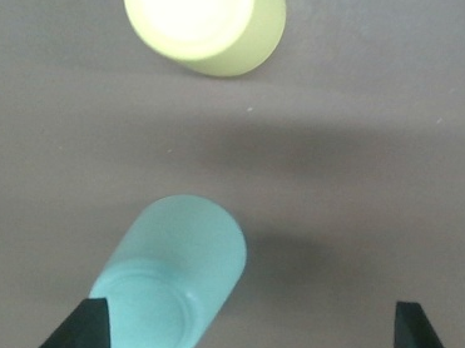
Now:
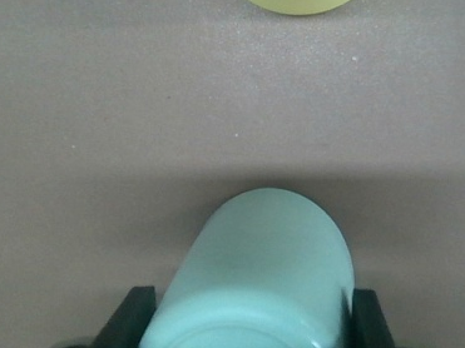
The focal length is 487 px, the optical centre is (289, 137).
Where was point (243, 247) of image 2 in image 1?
[161, 229]
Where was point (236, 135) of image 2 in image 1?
[169, 151]
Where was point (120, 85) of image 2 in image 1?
[94, 111]
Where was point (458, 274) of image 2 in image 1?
[305, 250]
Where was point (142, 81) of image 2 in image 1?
[109, 110]
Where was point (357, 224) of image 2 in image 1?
[244, 214]
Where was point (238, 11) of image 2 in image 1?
[176, 70]
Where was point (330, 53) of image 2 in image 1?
[234, 103]
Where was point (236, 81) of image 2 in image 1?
[171, 116]
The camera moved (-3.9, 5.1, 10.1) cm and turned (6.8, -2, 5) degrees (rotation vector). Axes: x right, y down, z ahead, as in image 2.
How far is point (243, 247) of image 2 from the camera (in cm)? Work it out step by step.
Match in image 1: (161, 229)
Lens distortion: small
Without the rotation = (161, 229) rotated by (-6.8, 2, -5) degrees = (187, 300)
Shift in x = 187 − 243 = -56 px
Pixels from centre = 187 − 289 = -102 px
Depth = (focal length × move right − pixels from centre × move ahead) ÷ shift = (487 × (-3.9) − (-102) × 10.1) ÷ (-56) = (-1899.3 − (-1030.2)) ÷ (-56) = -869.1 ÷ (-56) = 15.5 cm
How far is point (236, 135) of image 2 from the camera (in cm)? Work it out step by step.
Match in image 1: (169, 151)
Lens distortion: small
Without the rotation = (169, 151) rotated by (-6.8, 2, -5) degrees = (190, 219)
Shift in y = 219 − 135 = 84 px
Pixels from centre = 219 − 137 = 82 px
Depth = (focal length × move down − pixels from centre × move ahead) ÷ shift = (487 × 5.1 − 82 × 10.1) ÷ 84 = (2483.7 − 828.2) ÷ 84 = 1655.5 ÷ 84 = 19.7 cm
